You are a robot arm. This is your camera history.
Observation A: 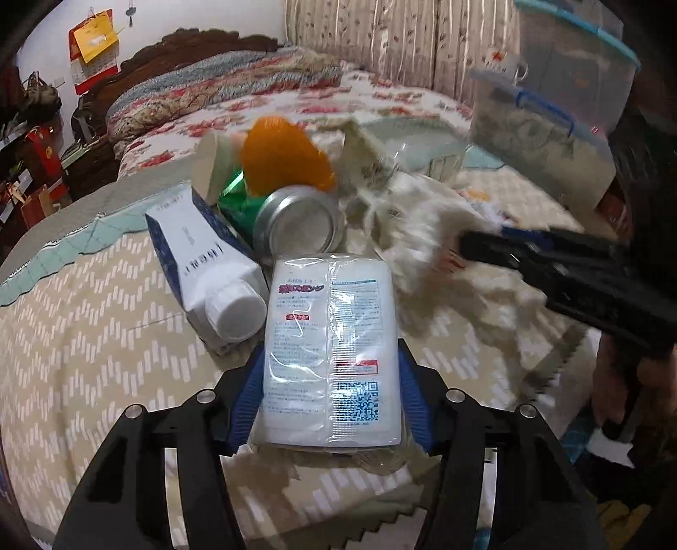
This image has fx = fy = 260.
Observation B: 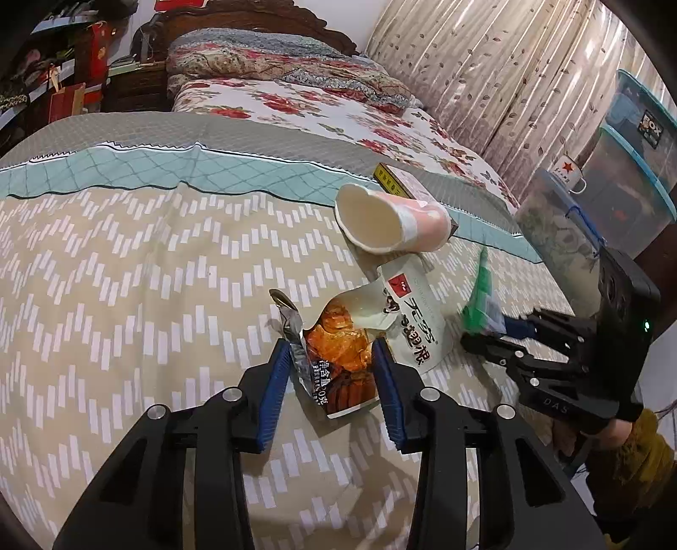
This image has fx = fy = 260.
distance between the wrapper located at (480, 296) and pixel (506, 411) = 11 cm
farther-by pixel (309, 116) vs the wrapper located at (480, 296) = 52 cm
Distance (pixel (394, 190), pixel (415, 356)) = 21 cm
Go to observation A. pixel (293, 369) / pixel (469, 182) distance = 35 cm
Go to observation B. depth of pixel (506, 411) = 6 cm
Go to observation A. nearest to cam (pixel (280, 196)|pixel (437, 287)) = pixel (280, 196)
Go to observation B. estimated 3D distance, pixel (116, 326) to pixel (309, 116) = 78 cm
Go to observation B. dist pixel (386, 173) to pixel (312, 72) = 119 cm
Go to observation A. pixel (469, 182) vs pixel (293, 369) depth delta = 22 cm
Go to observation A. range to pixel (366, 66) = 124 cm
